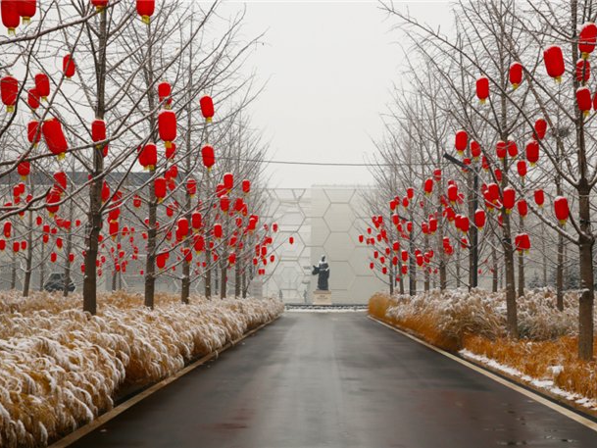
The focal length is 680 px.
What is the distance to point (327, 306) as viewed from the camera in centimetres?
4900

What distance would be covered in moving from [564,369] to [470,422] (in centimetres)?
254

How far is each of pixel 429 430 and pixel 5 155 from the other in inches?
746

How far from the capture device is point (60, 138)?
6.18 meters

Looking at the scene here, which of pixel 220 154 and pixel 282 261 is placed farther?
pixel 282 261

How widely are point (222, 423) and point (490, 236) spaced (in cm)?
1072

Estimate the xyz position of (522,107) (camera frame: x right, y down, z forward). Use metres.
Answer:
(4.01, -2.08, 12.07)

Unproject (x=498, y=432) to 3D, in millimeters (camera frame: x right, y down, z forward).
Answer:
(1945, 2031, 6575)

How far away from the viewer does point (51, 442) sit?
609cm

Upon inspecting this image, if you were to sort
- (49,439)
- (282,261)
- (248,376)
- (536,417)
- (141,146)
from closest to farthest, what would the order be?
(49,439), (536,417), (141,146), (248,376), (282,261)

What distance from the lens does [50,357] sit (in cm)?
673

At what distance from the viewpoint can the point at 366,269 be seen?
56.8 metres

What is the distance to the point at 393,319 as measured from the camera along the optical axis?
25.9 metres

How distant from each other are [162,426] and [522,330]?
32.8 ft

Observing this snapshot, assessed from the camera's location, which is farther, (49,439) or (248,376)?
(248,376)

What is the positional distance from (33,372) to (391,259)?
1072 inches

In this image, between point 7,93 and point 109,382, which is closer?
point 7,93

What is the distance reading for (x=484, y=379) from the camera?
34.0 ft

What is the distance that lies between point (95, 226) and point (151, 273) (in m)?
4.39

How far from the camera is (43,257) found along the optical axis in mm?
27438

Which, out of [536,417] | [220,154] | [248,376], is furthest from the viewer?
[220,154]

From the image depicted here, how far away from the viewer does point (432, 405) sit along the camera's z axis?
807 centimetres

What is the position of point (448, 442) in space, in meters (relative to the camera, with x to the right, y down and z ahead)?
(1.35, 1.97, 6.10)
